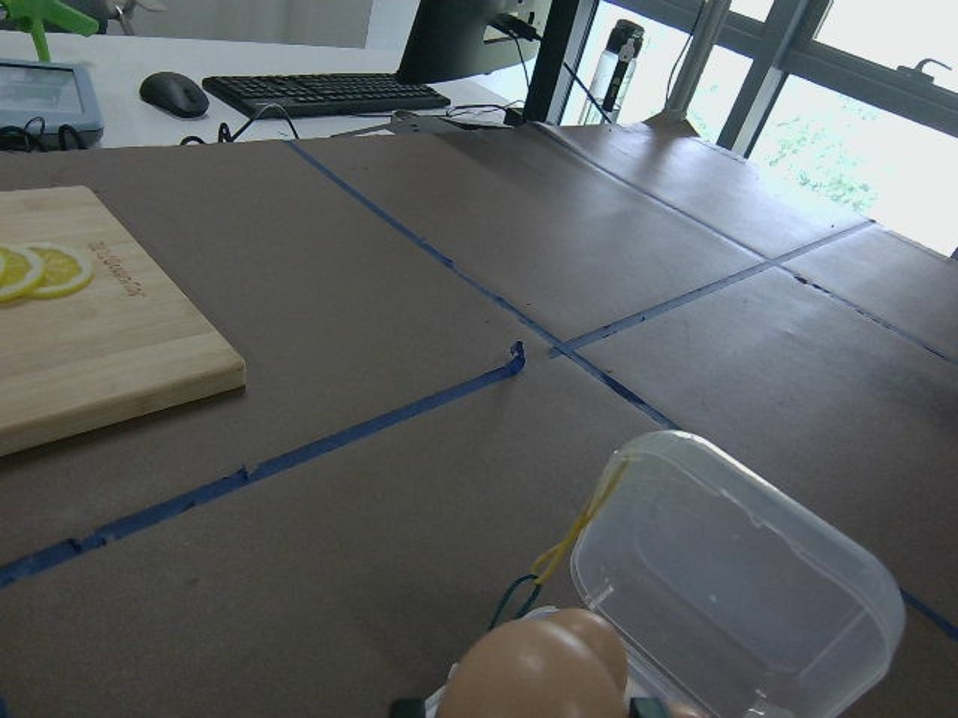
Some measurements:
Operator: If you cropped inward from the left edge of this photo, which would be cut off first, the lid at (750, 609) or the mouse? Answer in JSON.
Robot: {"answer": "the mouse"}
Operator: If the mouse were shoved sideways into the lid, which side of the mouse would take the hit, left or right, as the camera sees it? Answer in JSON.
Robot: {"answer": "right"}
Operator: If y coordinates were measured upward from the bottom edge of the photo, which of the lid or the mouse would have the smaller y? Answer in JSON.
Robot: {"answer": "the lid"}
